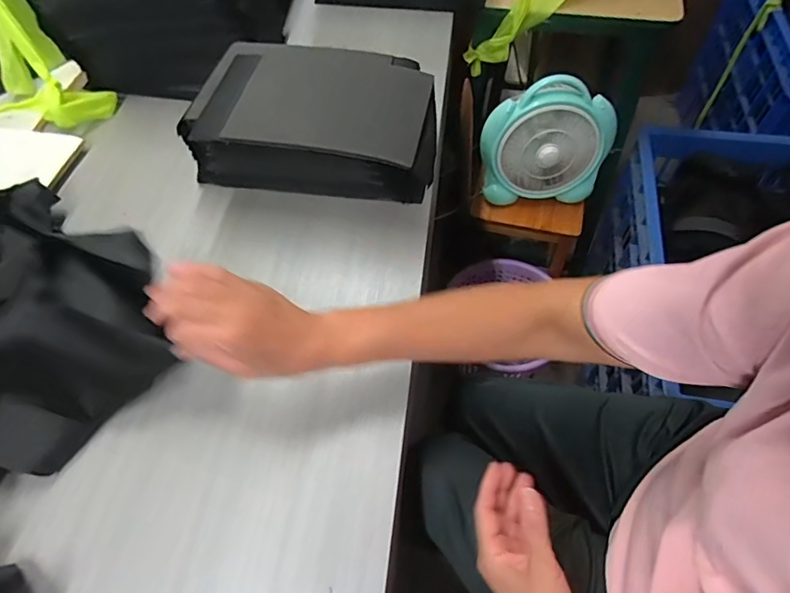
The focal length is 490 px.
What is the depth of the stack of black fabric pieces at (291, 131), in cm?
61.5
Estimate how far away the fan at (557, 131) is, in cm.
91.3
